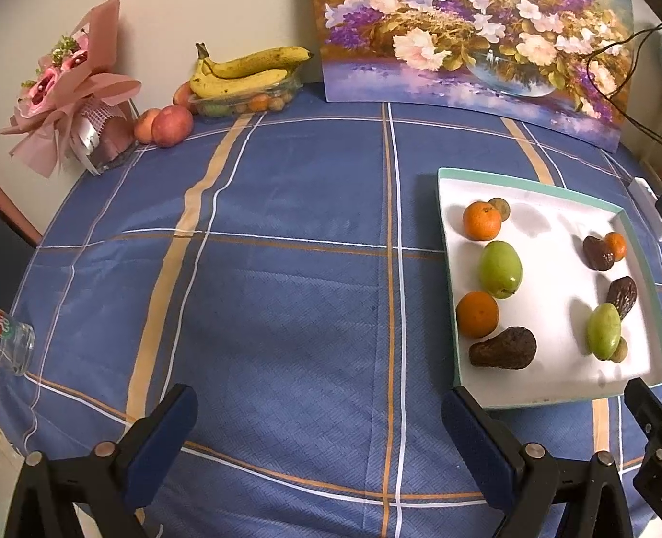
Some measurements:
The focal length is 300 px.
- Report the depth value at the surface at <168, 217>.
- 0.322 metres
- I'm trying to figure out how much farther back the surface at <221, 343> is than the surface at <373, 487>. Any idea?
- 0.071 metres
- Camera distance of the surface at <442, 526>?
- 0.138 metres
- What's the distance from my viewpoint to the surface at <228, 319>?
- 0.245 metres
